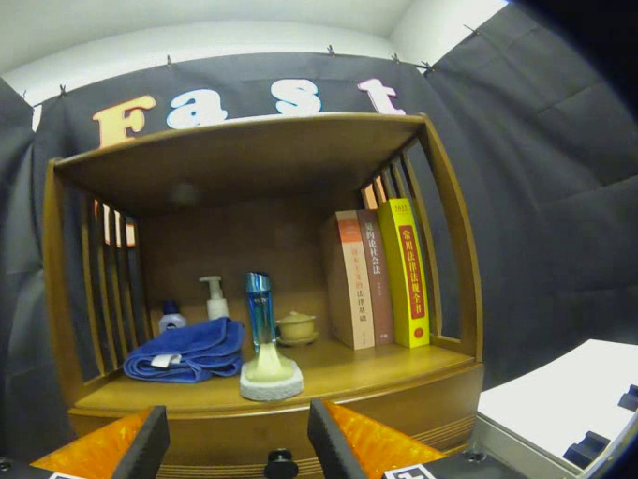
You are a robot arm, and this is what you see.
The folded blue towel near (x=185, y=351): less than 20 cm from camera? no
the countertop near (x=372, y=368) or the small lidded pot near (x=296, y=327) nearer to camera countertop
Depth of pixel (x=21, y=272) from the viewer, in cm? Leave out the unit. 73.7
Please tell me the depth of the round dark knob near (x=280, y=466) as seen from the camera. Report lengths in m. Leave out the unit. 0.244
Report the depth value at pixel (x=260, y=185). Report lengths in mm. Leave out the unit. 661
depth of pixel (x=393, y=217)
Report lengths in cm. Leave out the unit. 54.0
